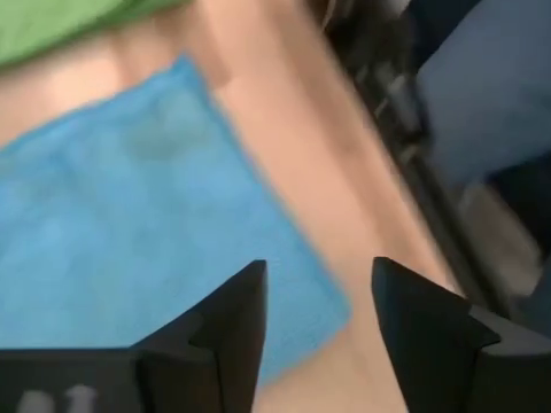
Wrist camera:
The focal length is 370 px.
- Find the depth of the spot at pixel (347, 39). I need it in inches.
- 8.1in.
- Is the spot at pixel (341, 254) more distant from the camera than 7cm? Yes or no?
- Yes.
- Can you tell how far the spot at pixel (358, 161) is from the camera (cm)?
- 18.6cm.
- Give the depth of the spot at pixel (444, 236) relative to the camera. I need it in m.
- 0.173m.
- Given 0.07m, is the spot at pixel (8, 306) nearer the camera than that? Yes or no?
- No.
